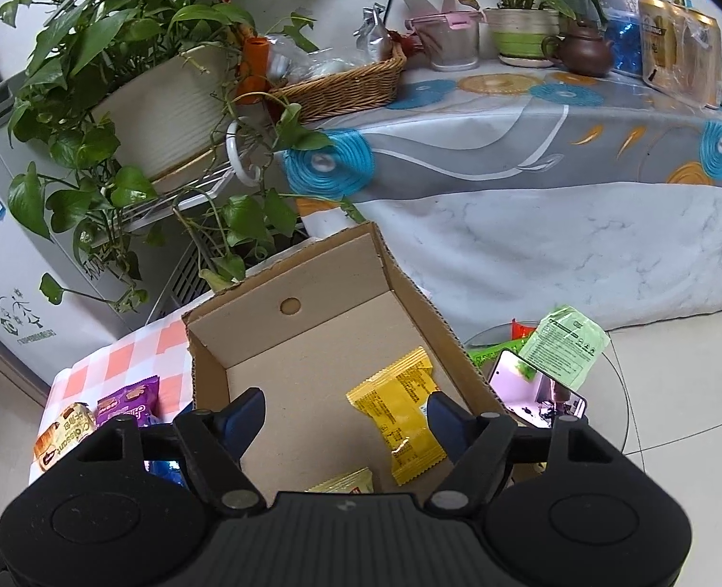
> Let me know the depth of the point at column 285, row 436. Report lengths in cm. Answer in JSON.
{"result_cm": 26.3}
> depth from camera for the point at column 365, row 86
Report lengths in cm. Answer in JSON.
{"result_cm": 38.0}
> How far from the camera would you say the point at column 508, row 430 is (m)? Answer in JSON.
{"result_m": 0.083}
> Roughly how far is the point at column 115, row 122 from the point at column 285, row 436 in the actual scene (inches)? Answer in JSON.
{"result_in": 14.2}
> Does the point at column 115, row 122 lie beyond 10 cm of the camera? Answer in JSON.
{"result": true}
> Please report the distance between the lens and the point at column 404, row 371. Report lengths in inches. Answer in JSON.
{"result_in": 10.1}
